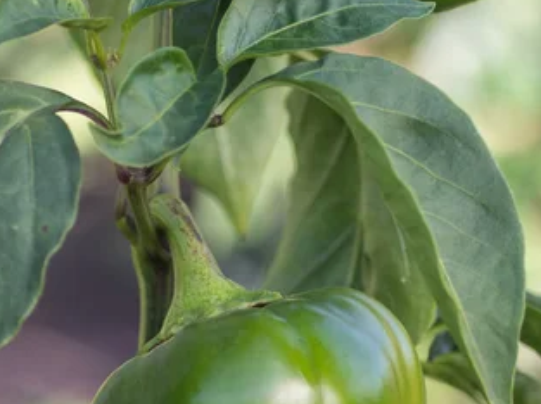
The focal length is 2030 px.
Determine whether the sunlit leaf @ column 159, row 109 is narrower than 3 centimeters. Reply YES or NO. YES
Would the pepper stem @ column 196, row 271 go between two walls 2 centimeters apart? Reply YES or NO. YES
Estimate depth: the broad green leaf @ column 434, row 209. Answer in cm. about 40.4 centimeters
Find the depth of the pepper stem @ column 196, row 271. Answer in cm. about 42.1 centimeters
